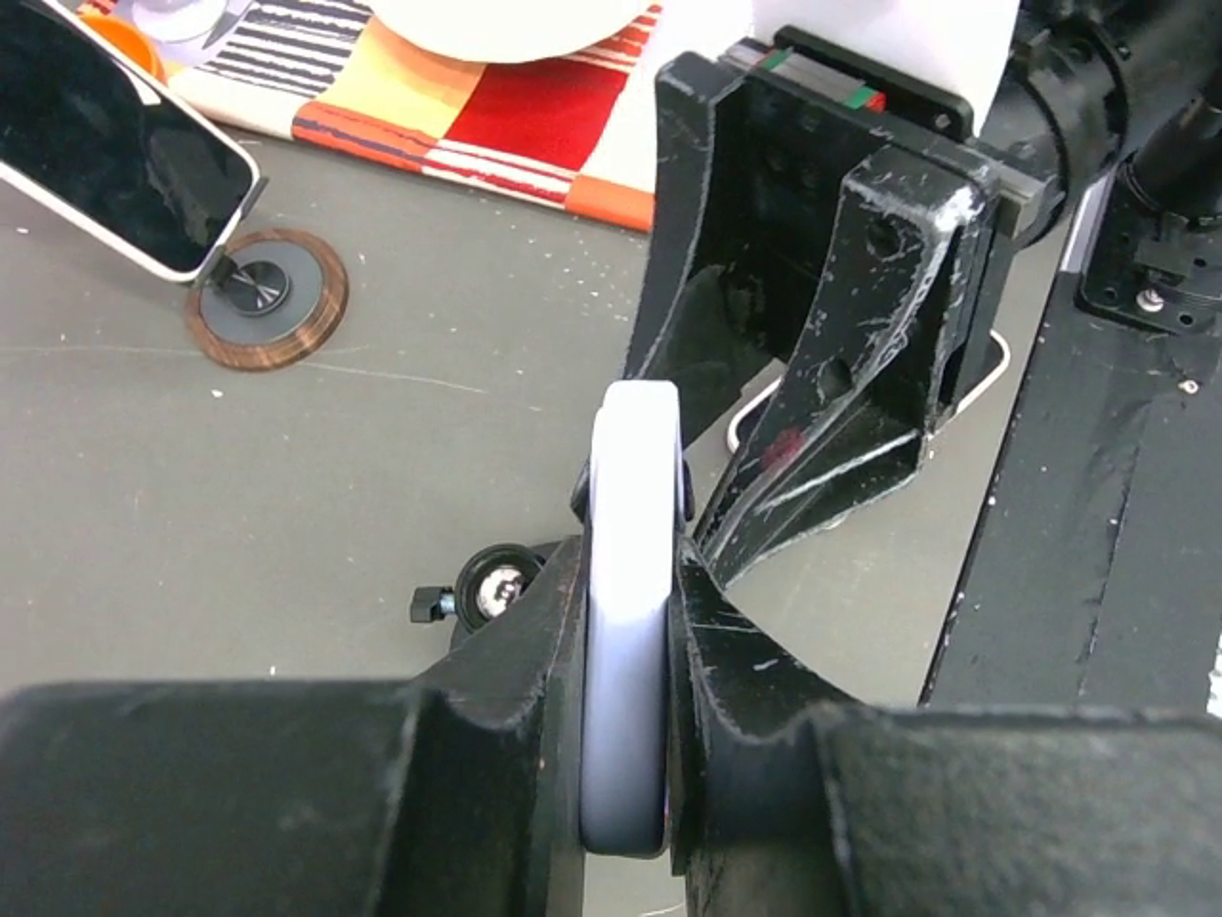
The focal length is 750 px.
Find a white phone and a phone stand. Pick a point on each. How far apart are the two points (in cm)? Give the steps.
White phone: pixel (100, 142), depth ≈ 32.3 cm
Phone stand: pixel (270, 304), depth ≈ 41.9 cm
Difference in the image plane ≈ 6.0 cm
Depth difference = 41.9 − 32.3 = 9.6 cm
Straight-line distance = √(difference in the image plane² + depth difference²) = √(6.0² + 9.6²) = 11.3 cm
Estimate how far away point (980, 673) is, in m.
0.35
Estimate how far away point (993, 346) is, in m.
0.40
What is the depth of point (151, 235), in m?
0.34
